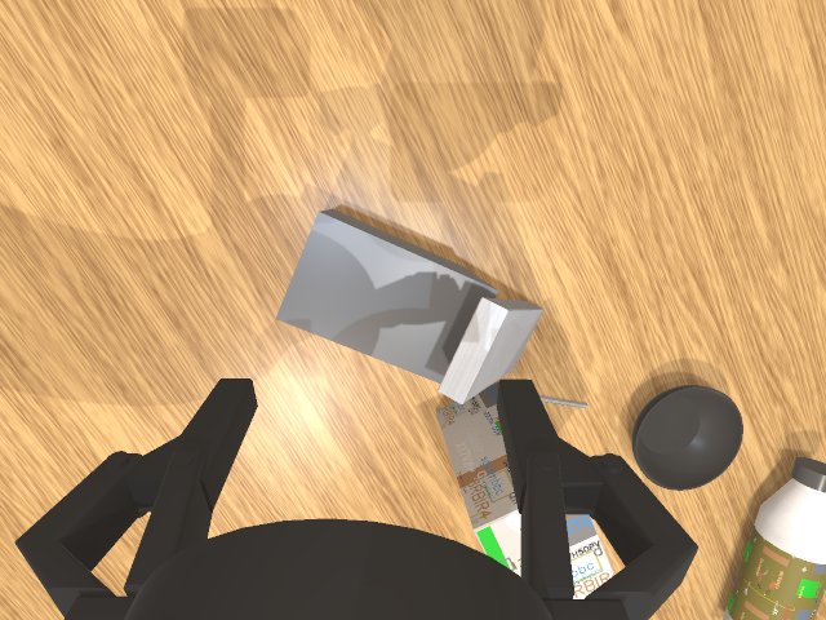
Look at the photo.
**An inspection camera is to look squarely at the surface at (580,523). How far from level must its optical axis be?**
90 deg

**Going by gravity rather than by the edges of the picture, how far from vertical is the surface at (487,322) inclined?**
60 deg

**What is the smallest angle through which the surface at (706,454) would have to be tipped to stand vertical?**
39 deg

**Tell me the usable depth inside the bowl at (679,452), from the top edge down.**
0.9 inches

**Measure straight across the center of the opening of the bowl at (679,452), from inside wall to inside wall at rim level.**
3.1 inches

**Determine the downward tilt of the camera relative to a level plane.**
76 deg

